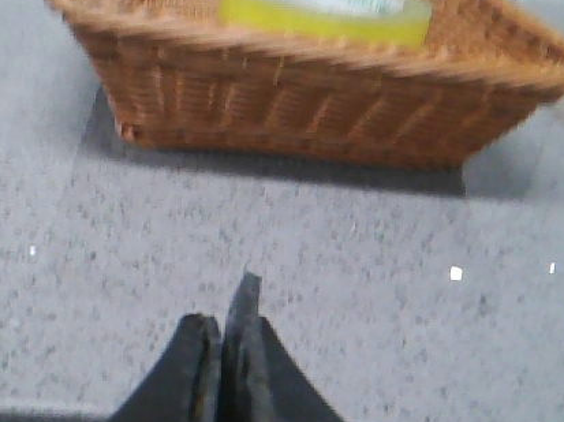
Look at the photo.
Determine whether the spot at (531,107) is positioned at a distance of less than 60 centimetres from the camera. Answer yes or no. -> Yes.
Determine whether the spot at (3,105) is positioned at a distance of less than 20 centimetres from the camera. Answer yes or no. -> No.
Determine whether the spot at (503,160) is positioned at a distance of less than 20 centimetres from the camera. Answer yes or no. -> No.
Determine whether the spot at (66,378) is positioned at a distance of less than 34 centimetres from the camera. Answer yes or no. -> Yes.
Determine whether the spot at (96,153) is positioned at a distance of less than 61 centimetres from the camera. Answer yes or no. -> Yes.
